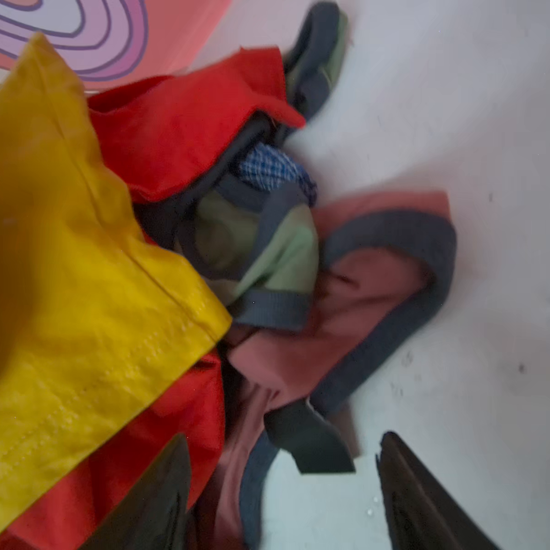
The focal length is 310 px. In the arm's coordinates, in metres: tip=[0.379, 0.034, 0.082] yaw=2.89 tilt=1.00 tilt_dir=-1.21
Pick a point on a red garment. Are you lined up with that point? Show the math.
Red garment: at (166, 123)
Where the gripper would land if it went straight down: (378, 421)
Offset right in the image ≈ -0.071 m
Offset up in the image ≈ 0.149 m
Image right, in the arm's axes = (cos(yaw), sin(yaw)) = (cos(2.89), sin(2.89)) = (-0.969, 0.249)
Image up, in the arm's axes = (-sin(yaw), cos(yaw)) = (-0.249, -0.969)
Move = offset right × image right + offset up × image up = -0.071 × (-0.969, 0.249) + 0.149 × (-0.249, -0.969) = (0.032, -0.162) m
Goal = tip + move = (0.379, 0.034) + (0.032, -0.162) = (0.411, -0.128) m
Length of the move = √(0.032² + (-0.162)²) = 0.165 m
Lined up (within 0.02 m)? 0.165 ≥ 0.02, so no
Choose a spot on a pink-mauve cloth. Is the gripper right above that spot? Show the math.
Pink-mauve cloth: at (283, 361)
Where the gripper would land if it went straight down: (378, 421)
Offset right in the image ≈ -0.033 m
Offset up in the image ≈ 0.027 m
Image right, in the arm's axes = (cos(yaw), sin(yaw)) = (cos(2.89), sin(2.89)) = (-0.969, 0.249)
Image up, in the arm's axes = (-sin(yaw), cos(yaw)) = (-0.249, -0.969)
Move = offset right × image right + offset up × image up = -0.033 × (-0.969, 0.249) + 0.027 × (-0.249, -0.969) = (0.025, -0.034) m
Goal = tip + move = (0.379, 0.034) + (0.025, -0.034) = (0.404, 0.000) m
Length of the move = √(0.025² + (-0.034)²) = 0.042 m
Lined up (within 0.02 m)? 0.042 ≥ 0.02, so no
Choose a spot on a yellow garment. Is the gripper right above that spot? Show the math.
Yellow garment: at (84, 316)
Where the gripper would land if it went straight down: (378, 421)
Offset right in the image ≈ -0.075 m
Offset up in the image ≈ 0.044 m
Image right, in the arm's axes = (cos(yaw), sin(yaw)) = (cos(2.89), sin(2.89)) = (-0.969, 0.249)
Image up, in the arm's axes = (-sin(yaw), cos(yaw)) = (-0.249, -0.969)
Move = offset right × image right + offset up × image up = -0.075 × (-0.969, 0.249) + 0.044 × (-0.249, -0.969) = (0.062, -0.061) m
Goal = tip + move = (0.379, 0.034) + (0.062, -0.061) = (0.441, -0.027) m
Length of the move = √(0.062² + (-0.061)²) = 0.087 m
Lined up (within 0.02 m)? 0.087 ≥ 0.02, so no
